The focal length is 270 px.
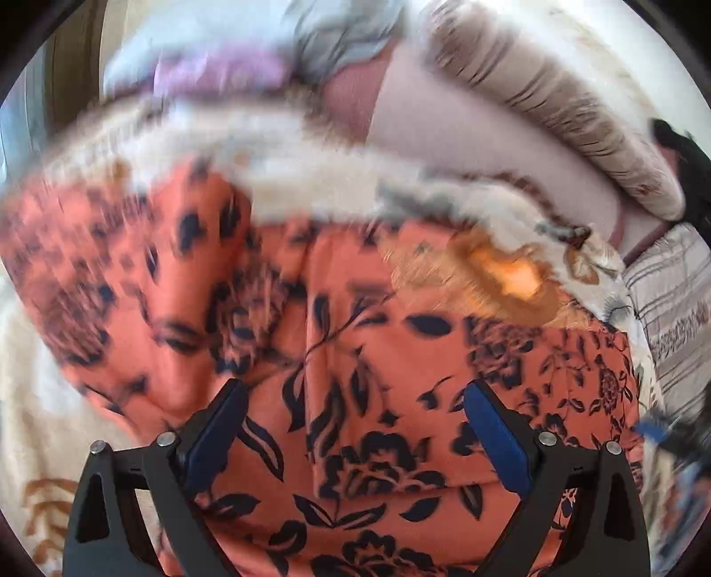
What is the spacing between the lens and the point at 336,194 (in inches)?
9.80

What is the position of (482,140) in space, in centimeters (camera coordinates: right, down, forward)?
(22.4, -28.6, 37.5)

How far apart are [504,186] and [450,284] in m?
0.327

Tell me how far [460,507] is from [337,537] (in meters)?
0.067

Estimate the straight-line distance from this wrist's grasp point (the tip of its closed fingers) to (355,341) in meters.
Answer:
0.028

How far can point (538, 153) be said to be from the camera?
36.4 cm

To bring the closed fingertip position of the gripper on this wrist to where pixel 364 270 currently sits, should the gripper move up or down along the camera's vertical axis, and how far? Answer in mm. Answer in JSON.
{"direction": "up", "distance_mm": 58}

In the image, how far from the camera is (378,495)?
4.18 inches

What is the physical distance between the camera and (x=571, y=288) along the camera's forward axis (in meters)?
0.289

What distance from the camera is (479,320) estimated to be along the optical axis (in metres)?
0.190

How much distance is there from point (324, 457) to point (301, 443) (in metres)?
0.012

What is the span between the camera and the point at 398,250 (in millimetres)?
212

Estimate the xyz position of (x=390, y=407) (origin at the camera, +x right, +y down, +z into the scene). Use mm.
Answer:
(19, 55, 136)

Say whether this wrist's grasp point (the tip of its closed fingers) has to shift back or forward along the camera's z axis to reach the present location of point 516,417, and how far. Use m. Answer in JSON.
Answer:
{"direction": "back", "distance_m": 0.056}

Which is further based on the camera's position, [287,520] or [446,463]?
[446,463]

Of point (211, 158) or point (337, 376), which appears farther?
point (211, 158)

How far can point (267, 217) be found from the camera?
0.205 m

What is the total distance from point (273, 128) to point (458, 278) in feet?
1.019

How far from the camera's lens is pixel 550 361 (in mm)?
183

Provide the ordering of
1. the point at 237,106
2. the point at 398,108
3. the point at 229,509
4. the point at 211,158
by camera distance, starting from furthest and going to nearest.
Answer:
the point at 398,108, the point at 237,106, the point at 211,158, the point at 229,509

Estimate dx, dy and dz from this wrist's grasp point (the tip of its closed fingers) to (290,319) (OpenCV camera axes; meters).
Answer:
(-0.036, -0.026, 0.021)

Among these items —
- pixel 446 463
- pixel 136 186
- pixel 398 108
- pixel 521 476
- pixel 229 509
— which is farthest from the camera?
pixel 398 108

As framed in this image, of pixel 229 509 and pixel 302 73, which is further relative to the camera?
pixel 302 73

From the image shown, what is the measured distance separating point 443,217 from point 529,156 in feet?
0.975

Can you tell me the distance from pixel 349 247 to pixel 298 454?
146mm

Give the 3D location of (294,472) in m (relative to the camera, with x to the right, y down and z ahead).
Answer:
(-0.026, 0.075, 0.102)

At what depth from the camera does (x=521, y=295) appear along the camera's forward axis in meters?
0.227
